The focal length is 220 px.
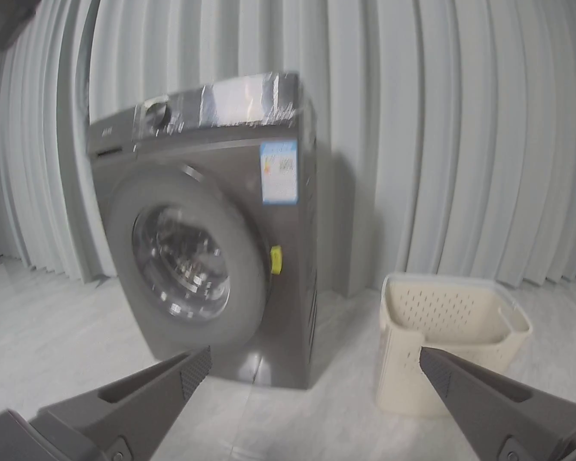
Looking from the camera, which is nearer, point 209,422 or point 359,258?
point 209,422

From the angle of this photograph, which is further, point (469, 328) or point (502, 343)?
point (469, 328)

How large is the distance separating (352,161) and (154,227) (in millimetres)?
755

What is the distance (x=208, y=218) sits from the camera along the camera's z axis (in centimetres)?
45.9

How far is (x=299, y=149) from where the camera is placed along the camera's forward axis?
39.7cm

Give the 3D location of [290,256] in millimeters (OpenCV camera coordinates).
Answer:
(6, 54, 464)

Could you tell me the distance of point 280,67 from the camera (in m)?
0.857

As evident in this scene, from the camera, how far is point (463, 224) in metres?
0.885

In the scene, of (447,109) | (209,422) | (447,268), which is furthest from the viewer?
(447,268)

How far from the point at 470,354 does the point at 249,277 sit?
52.7cm

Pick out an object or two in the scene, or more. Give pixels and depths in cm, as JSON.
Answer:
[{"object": "basket", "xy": [448, 339], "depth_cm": 59.4}]

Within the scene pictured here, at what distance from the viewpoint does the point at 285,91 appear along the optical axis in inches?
14.28

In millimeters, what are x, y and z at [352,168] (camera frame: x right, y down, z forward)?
(266, -259, 895)

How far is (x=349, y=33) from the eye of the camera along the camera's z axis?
28.00 inches

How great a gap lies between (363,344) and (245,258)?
0.636 meters

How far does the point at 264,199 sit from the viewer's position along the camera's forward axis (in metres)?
0.437

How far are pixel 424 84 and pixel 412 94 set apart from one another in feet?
0.283

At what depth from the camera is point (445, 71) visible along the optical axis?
67.7 centimetres
